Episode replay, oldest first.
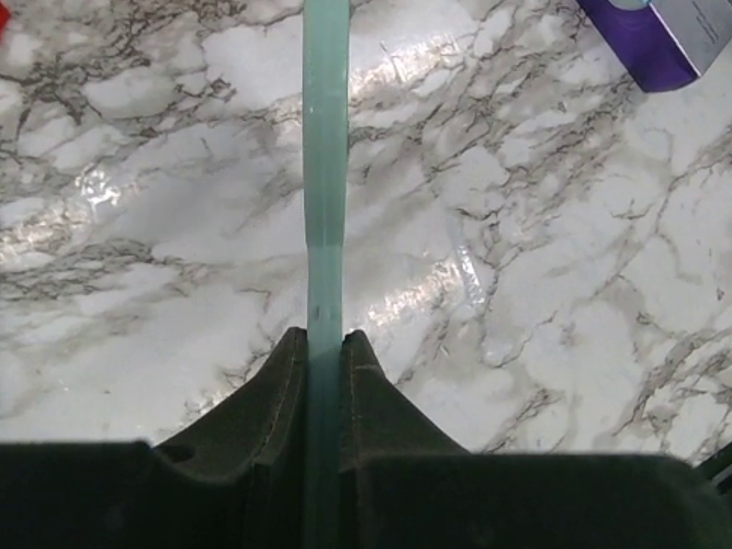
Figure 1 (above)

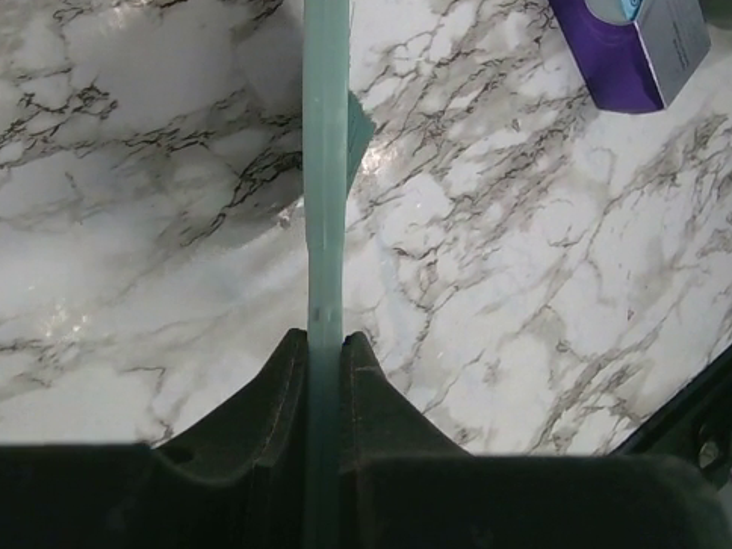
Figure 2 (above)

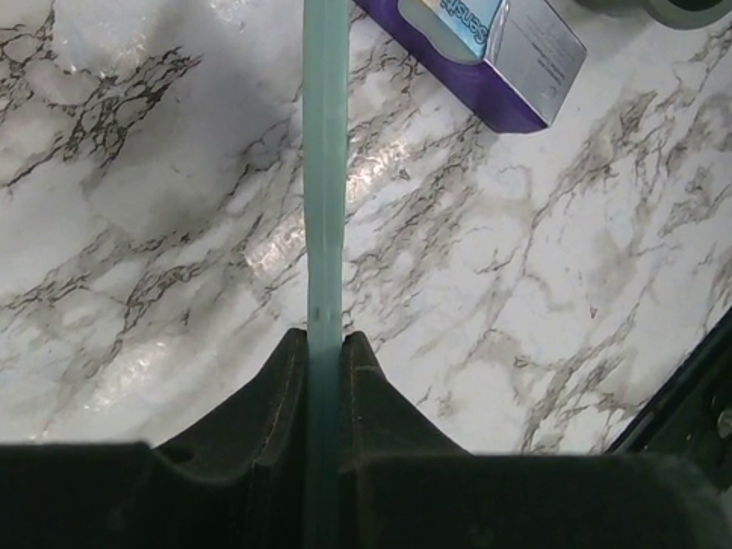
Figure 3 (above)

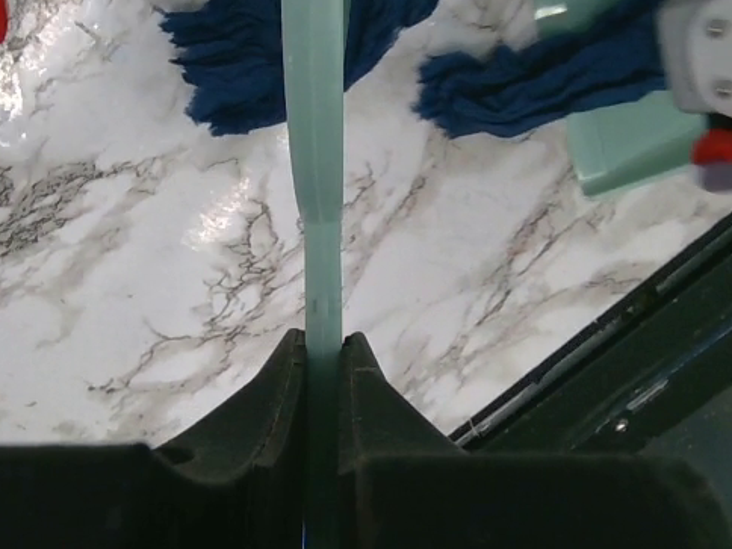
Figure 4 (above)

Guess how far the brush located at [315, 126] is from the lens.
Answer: 11.6 cm
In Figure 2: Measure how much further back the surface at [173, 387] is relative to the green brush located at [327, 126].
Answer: 12.0 cm
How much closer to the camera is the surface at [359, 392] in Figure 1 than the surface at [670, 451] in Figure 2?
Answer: 40.9 cm
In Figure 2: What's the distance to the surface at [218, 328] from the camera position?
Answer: 24.6 cm
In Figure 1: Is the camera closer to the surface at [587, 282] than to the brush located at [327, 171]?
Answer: no
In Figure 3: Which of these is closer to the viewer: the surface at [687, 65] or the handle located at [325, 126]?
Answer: the handle located at [325, 126]
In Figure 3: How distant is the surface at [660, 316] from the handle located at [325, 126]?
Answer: 40.2 cm
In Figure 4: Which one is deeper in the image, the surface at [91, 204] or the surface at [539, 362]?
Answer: the surface at [539, 362]
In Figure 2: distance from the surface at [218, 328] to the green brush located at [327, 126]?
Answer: 14.5 cm
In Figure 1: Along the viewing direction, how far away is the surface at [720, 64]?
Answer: 40.0 cm
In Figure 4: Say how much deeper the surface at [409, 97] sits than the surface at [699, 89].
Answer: 8.2 cm
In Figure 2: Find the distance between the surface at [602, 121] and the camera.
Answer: 34.5 cm
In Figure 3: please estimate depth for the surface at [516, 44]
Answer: 28.5 cm
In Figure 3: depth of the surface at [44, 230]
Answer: 23.4 cm
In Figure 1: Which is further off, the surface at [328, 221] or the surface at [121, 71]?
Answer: the surface at [121, 71]
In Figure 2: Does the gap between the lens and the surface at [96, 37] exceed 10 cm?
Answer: yes
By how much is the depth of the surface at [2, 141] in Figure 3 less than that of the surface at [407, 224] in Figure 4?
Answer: 10.0 cm
